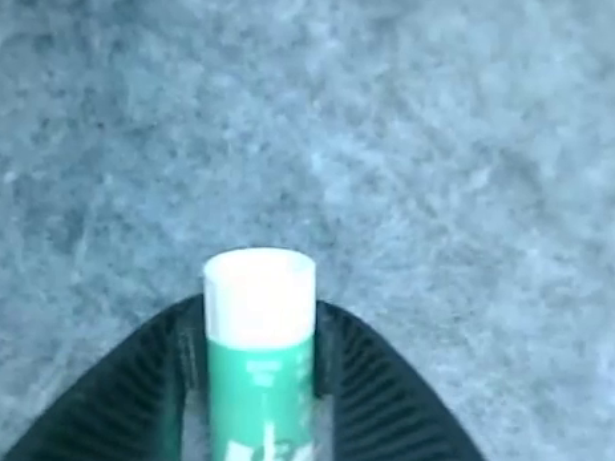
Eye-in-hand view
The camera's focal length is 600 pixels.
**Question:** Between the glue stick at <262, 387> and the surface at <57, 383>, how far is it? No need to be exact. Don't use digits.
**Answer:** Fifty-six millimetres.

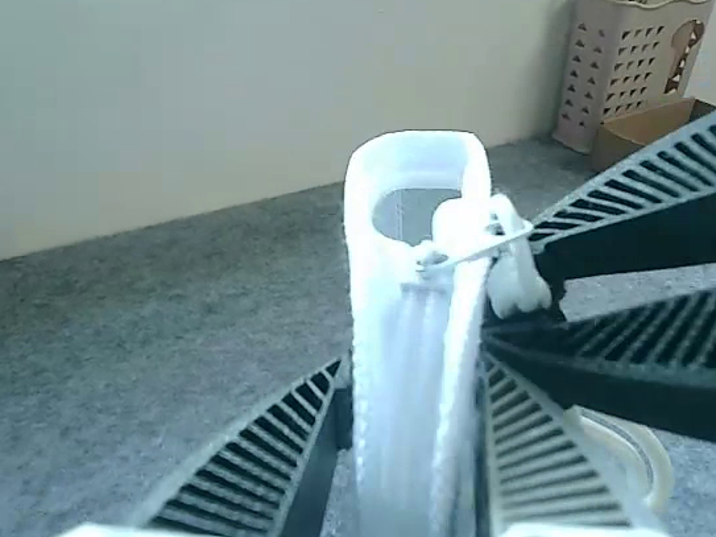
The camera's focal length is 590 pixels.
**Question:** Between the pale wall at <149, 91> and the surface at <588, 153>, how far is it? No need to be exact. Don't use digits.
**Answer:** Five hundred millimetres.

